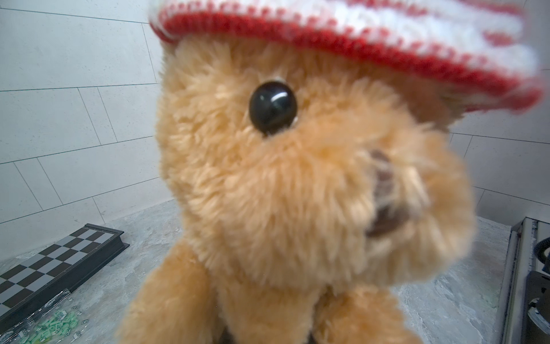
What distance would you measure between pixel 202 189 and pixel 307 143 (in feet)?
0.12

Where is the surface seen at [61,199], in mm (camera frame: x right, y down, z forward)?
(-528, 38, 495)

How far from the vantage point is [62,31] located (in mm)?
426

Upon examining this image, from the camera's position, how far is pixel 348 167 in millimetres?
45

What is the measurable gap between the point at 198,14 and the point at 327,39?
0.129ft

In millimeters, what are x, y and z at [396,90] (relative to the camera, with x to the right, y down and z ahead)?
(36, -24, 53)

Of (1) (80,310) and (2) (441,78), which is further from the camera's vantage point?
(1) (80,310)

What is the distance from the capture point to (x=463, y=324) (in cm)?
28.0

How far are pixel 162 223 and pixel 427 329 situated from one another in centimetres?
58.3

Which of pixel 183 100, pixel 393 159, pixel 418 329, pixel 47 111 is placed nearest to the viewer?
pixel 393 159

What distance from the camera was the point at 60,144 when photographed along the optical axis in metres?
0.47

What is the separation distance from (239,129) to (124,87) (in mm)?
631

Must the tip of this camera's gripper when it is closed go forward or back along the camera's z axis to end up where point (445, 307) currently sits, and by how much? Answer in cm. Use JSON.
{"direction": "forward", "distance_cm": 20.8}

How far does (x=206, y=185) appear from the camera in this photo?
0.205ft

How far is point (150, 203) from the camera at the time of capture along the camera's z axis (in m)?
0.63

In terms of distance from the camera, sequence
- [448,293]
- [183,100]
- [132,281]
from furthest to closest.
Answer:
[132,281], [448,293], [183,100]

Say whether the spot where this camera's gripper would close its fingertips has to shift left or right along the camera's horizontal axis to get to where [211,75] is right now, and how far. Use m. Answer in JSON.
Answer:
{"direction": "left", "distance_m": 0.017}

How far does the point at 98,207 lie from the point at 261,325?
26.91 inches

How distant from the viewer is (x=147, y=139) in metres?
0.58

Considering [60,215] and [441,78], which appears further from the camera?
[60,215]

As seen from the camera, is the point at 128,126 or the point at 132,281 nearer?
the point at 132,281

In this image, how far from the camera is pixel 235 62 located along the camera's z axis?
6.0 cm

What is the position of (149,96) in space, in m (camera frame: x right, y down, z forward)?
(-0.336, -0.235, 0.556)

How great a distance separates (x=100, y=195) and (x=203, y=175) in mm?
660

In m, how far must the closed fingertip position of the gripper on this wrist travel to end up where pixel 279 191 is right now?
0.07

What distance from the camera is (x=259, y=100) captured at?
0.06 metres

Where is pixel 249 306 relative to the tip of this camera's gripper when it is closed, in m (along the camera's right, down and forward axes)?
(-0.004, -0.015, -0.033)
